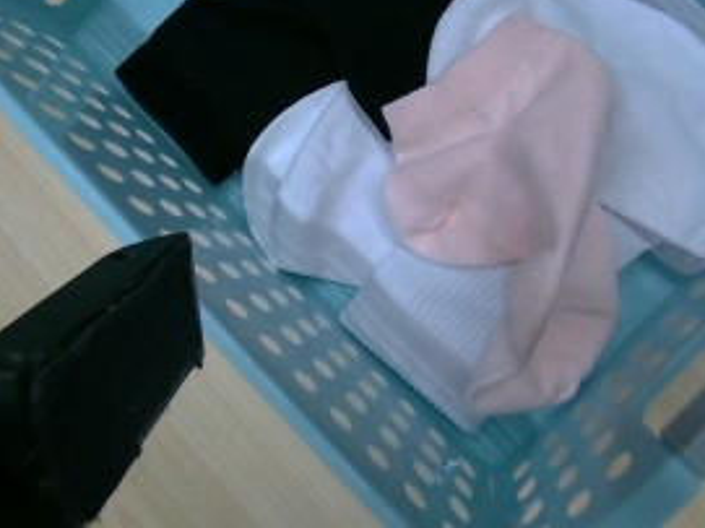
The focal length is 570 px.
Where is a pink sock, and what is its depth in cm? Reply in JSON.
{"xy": [495, 165], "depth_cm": 20.0}
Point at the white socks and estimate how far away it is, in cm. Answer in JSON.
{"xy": [685, 149], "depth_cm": 19.9}
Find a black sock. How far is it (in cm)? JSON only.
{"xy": [300, 22], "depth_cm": 22.9}
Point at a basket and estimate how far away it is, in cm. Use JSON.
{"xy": [300, 422], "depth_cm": 15.0}
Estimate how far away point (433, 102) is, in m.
0.209
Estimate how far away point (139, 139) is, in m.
0.221
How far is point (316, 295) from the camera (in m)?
0.231
